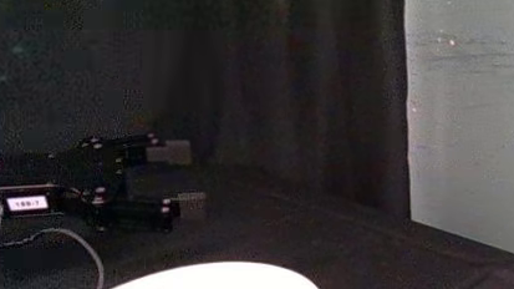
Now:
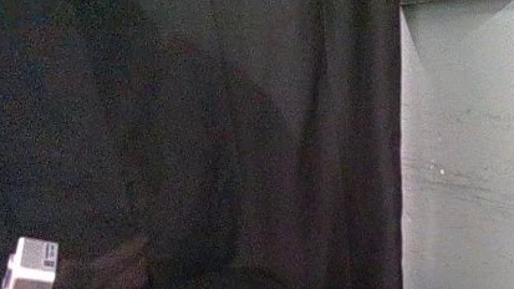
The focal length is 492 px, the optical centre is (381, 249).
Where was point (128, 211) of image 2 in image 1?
[86, 80]
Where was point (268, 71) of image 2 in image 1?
out of view
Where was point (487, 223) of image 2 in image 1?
[505, 96]
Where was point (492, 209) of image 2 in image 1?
[511, 77]
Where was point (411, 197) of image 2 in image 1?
[417, 81]
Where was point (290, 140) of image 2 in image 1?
[275, 5]
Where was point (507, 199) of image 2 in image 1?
out of view
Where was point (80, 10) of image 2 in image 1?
out of view
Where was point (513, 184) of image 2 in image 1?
out of view
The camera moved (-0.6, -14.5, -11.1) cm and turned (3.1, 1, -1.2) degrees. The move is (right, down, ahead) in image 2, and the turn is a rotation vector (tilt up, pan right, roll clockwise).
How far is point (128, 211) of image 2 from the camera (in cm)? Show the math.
In image 1: (86, 80)
Lens distortion: small
Without the rotation = (86, 80) rotated by (-3.1, -1, 1.2) degrees = (83, 102)
Parallax in y = 102 - 211 = -109 px
Pixels from centre = 102 - 249 = -147 px
Depth = (focal length * move down - pixels from centre * move ahead) / parallax = (492 * (-14.5) - (-147) * (-11.1)) / (-109) = (-7134 - 1631.7) / (-109) = -8765.7 / (-109) = 80.4 cm
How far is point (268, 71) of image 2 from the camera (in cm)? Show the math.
In image 1: out of view, so can't triangulate
Depth by eye ~ 82.4 cm
